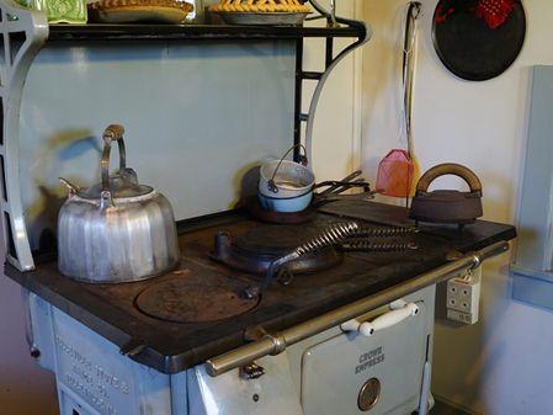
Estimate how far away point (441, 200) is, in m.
1.40
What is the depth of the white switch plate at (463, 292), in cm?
163.1
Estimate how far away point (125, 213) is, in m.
1.12
